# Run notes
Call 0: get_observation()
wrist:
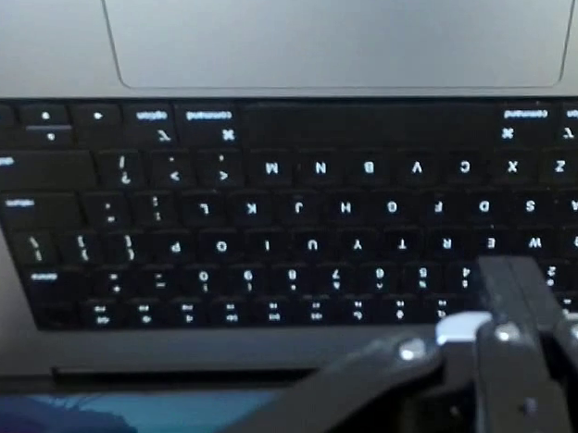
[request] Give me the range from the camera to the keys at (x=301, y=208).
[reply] 27.8 centimeters
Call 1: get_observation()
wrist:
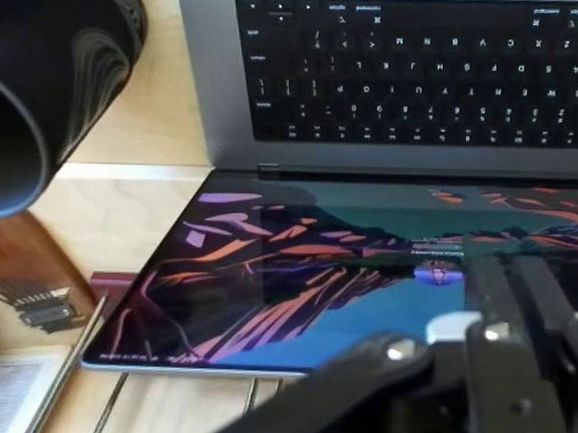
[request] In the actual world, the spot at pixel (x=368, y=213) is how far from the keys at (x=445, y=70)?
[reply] 11.6 centimeters
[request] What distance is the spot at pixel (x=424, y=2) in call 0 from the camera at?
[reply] 22.9 centimeters
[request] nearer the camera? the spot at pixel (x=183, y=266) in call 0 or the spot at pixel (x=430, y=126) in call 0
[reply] The spot at pixel (x=430, y=126) in call 0
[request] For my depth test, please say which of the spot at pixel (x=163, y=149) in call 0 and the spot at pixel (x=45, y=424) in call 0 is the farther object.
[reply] The spot at pixel (x=45, y=424) in call 0
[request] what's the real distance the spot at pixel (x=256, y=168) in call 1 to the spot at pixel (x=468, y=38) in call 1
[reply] 19.4 centimeters
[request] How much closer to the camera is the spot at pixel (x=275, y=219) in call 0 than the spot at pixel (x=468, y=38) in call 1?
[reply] 17.2 centimeters
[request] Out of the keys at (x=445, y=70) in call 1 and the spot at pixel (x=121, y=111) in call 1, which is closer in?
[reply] The keys at (x=445, y=70) in call 1
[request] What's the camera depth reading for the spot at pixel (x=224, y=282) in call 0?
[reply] 30.1 centimeters
